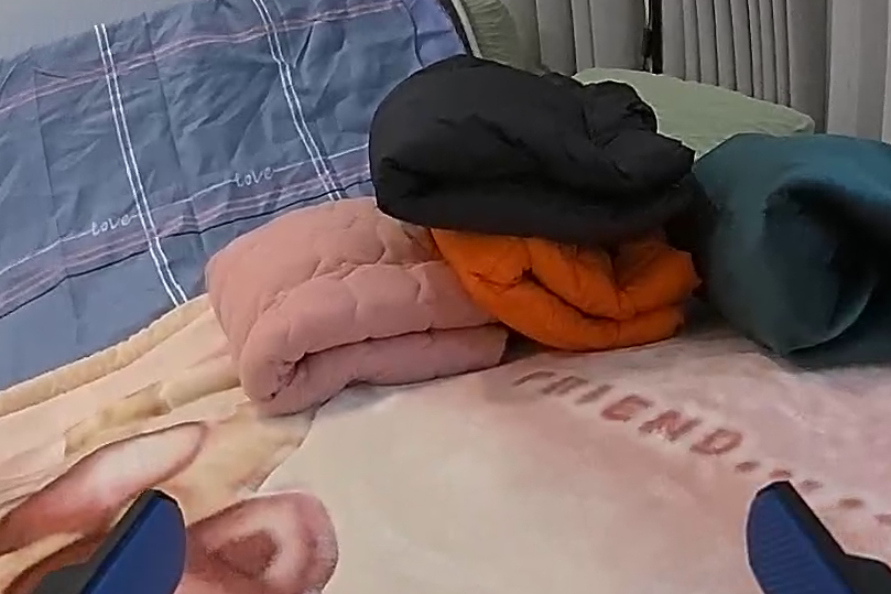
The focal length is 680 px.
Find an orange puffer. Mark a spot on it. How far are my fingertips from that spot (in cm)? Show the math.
Where the fingertips would meet: pixel (472, 476), depth ≈ 13.1 cm
Orange puffer: pixel (569, 289), depth ≈ 50.0 cm
Forward = object depth - fingertip depth = 50.0 - 13.1 = 36.9 cm
Right of the fingertips ≈ 7.2 cm
Down from the fingertips ≈ -4.2 cm
Distance = √(forward² + right² + down²) = √(36.9² + 7.2² + (-4.2)²) = 37.8 cm
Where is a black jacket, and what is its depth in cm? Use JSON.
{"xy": [525, 157], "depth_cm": 44.6}
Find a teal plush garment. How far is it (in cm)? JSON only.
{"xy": [845, 245], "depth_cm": 40.4}
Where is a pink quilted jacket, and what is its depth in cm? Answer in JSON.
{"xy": [349, 311], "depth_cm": 49.1}
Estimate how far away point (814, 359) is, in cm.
42.5
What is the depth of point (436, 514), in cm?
37.6
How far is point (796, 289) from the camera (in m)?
0.40
